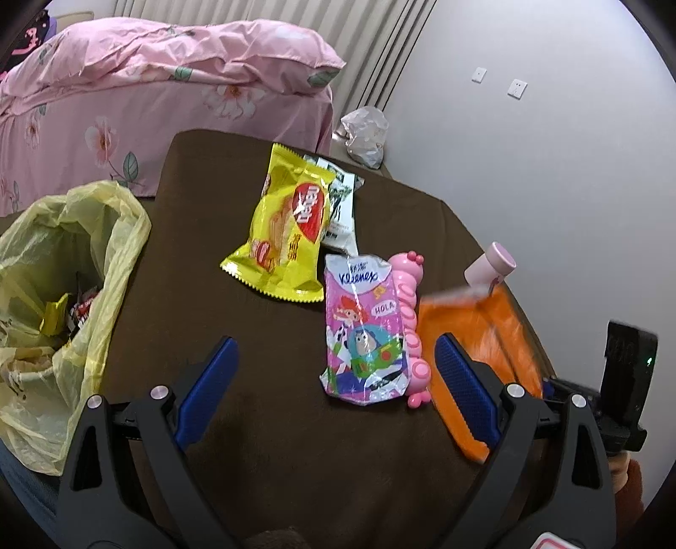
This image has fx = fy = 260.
The estimated depth of the brown table at <261, 444> from the camera is 11.2 centimeters.
Between the Kleenex tissue pack at <363, 330> and the pink floral bed at <168, 85>, the one closer to the camera is the Kleenex tissue pack.
Along the camera's viewing axis, the spot at <401, 161> is 159.8 centimeters out.
The camera's distance to the spot at <309, 362> comes out to 16.0 centimeters.
The depth of the spot at <441, 181> minus the depth of the yellow snack wrapper at <287, 228> comes out to 100.6 centimeters.
Taking depth into account, the Kleenex tissue pack at <363, 330> and the spot at <309, 362> are 4.3 centimeters apart.
